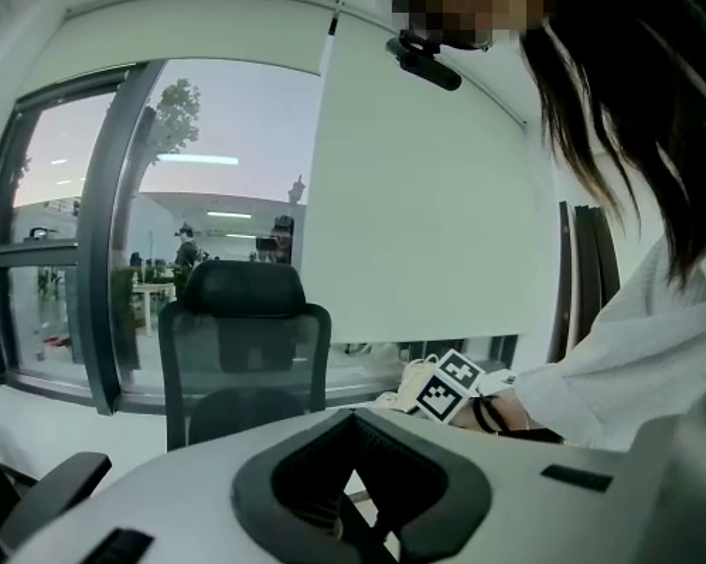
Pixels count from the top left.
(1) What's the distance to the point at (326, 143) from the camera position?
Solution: That's 78.9 cm.
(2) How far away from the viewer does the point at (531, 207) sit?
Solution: Maybe 142.3 cm.
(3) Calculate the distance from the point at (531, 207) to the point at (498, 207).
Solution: About 55.5 cm apart.
